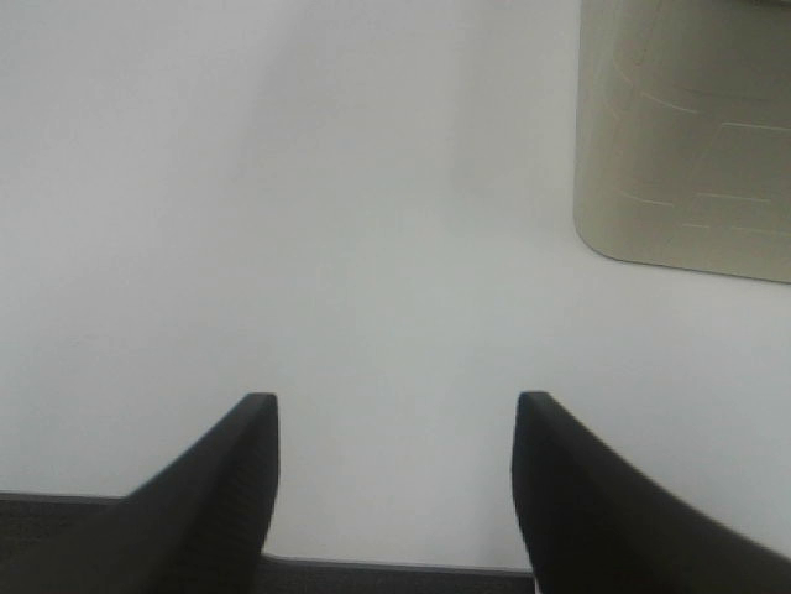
- the beige rounded box located at (686,137) horizontal side vs hand: Right.
- axial distance tip to the beige rounded box located at (686,137): 7 inches.
